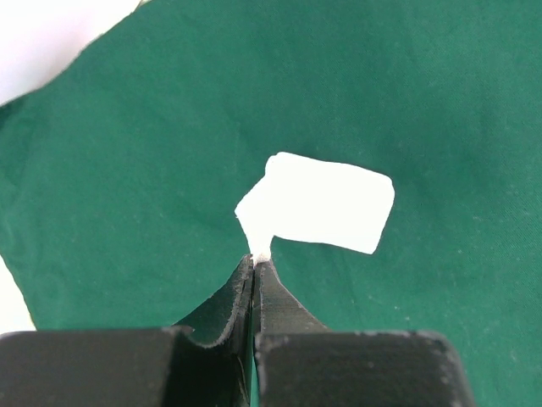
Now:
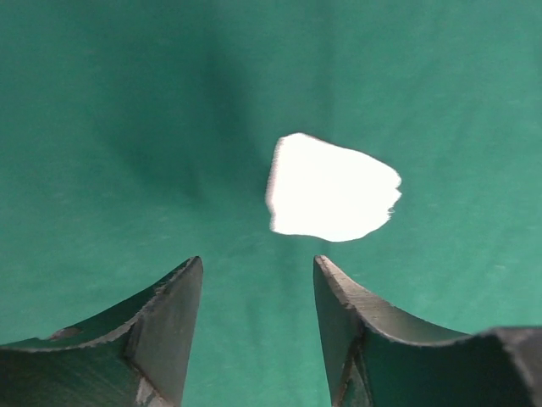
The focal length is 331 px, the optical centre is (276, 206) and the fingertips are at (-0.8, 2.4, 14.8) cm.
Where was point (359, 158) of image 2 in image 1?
[352, 172]
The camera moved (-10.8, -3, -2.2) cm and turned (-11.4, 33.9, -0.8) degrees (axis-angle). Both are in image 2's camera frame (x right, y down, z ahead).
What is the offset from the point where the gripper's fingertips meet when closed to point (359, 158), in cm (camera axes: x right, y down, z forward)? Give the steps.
Same point in image 1: (352, 172)
Lens distortion: small
With the camera's turn undone = (352, 172) rotated by (11.4, -33.9, 0.8) degrees = (148, 98)
Shift in x = 148 − 359 = -211 px
Pixels from centre = 148 − 276 = -128 px
Depth = (focal length × move right − pixels from centre × move ahead) / shift = (331 × (-10.8) − (-128) × (-2.2)) / (-211) = (-3574.8 − 281.6) / (-211) = -3856.4 / (-211) = 18.3 cm
Right of the camera = (x − centre x) × depth / focal length = (359 − 276) × 18.3 / 331 = 4.6 cm
Down from the camera = (y − centre y) × depth / focal length = (158 − 206) × 18.3 / 331 = -2.7 cm
From the fingertips = (right, down, depth) − fingertips = (4.6, -2.7, 18.3) − (-0.8, 2.4, 14.8) = (5.4, -5.1, 3.5) cm
Between the fingers? no
